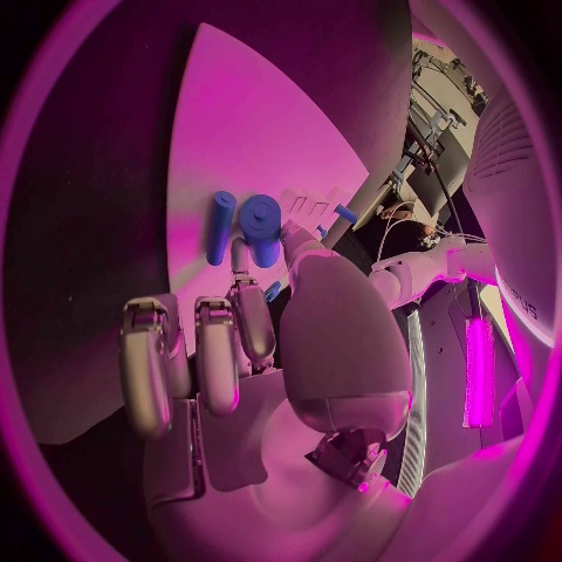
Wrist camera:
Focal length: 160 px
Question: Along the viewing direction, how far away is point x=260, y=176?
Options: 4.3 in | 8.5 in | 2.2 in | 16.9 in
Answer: 4.3 in

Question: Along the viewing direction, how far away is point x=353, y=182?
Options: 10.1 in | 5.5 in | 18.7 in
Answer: 10.1 in

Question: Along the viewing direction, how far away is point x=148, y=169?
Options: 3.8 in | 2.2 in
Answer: 2.2 in

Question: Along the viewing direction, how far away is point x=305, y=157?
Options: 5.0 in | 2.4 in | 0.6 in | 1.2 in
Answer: 5.0 in

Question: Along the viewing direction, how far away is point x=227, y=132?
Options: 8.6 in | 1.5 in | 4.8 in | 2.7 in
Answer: 2.7 in

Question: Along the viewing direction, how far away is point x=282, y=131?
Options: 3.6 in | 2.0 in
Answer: 3.6 in

